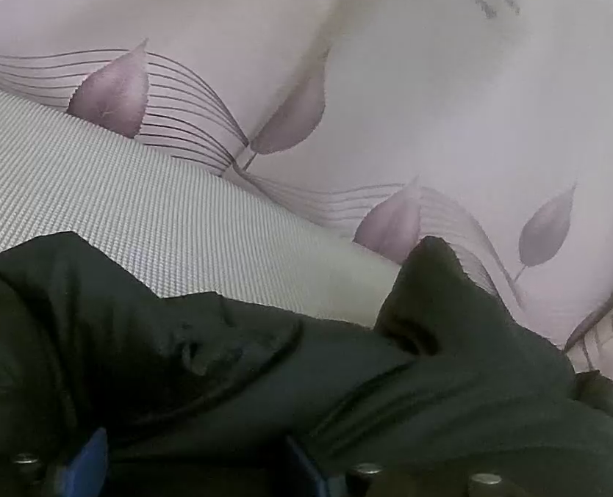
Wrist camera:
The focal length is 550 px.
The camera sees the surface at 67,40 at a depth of 354mm.
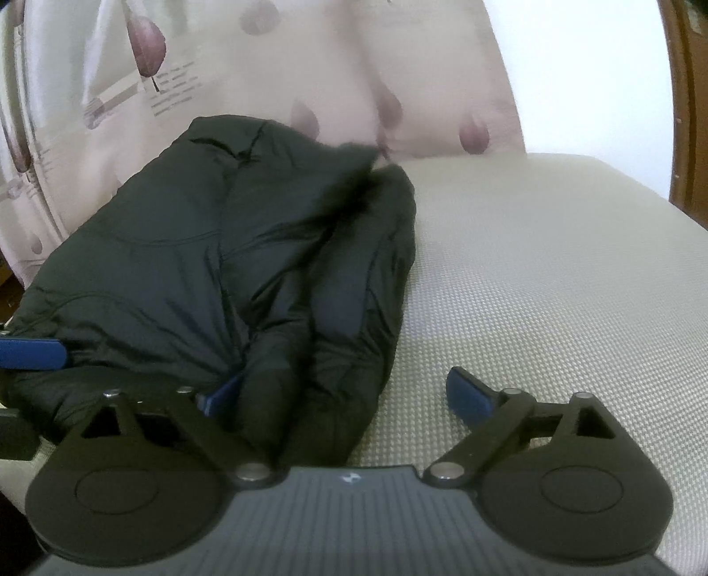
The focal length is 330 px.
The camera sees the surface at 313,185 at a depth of 207mm.
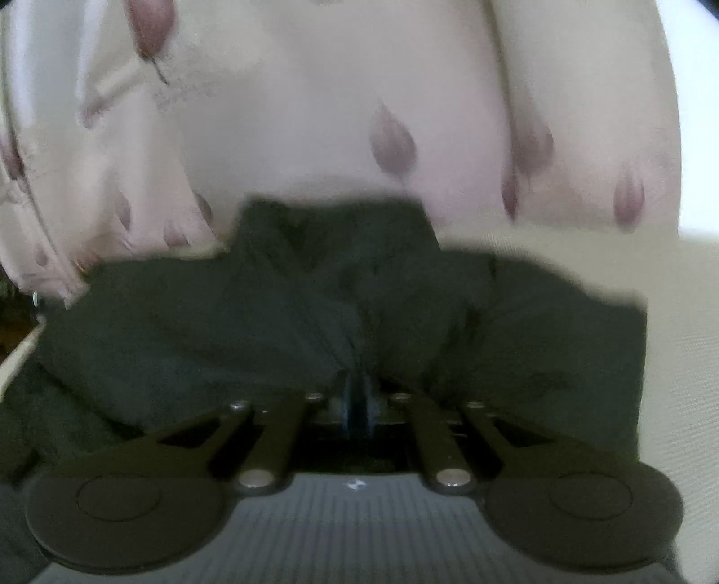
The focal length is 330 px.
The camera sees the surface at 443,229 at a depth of 411mm.
